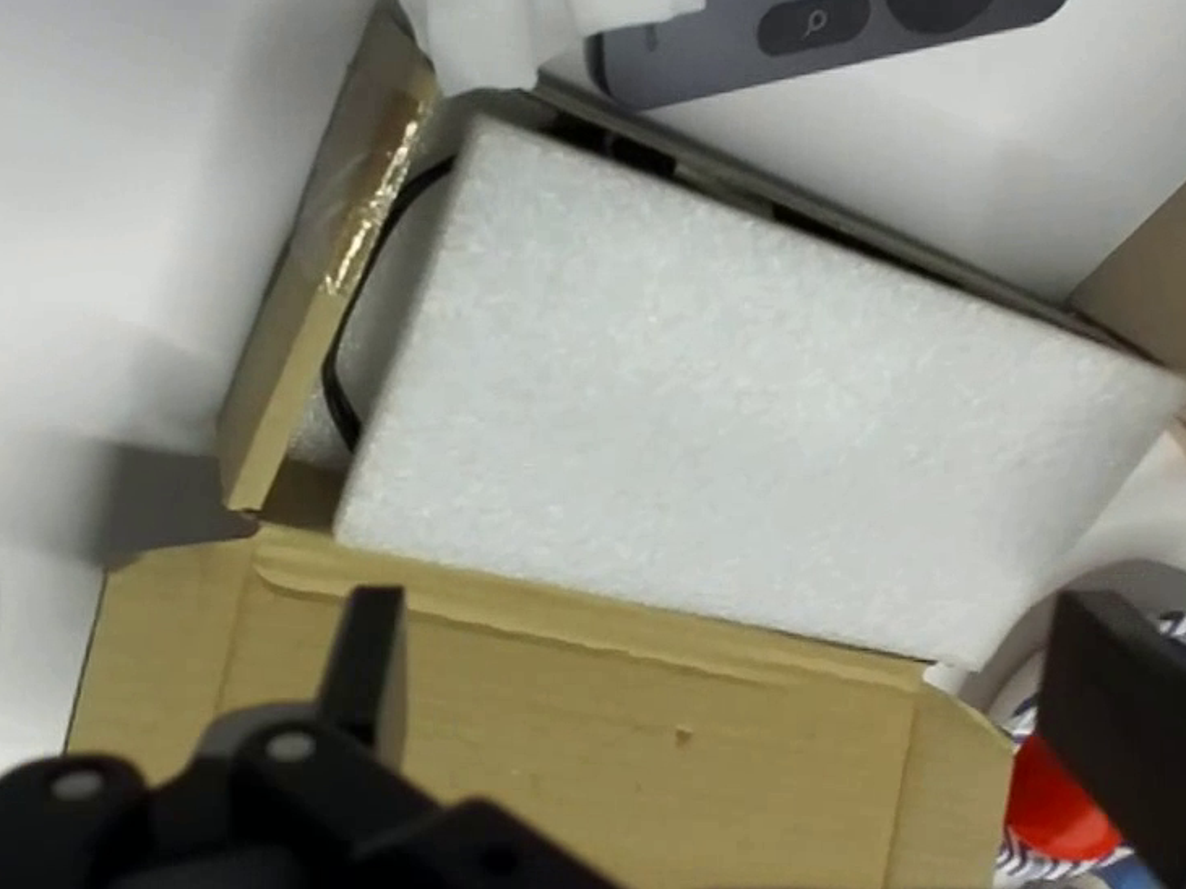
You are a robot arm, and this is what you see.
required jaw opening for the white foam slab @ [713, 422]: 11.2 cm
the white foam slab @ [713, 422] distance from viewpoint: 31.9 cm
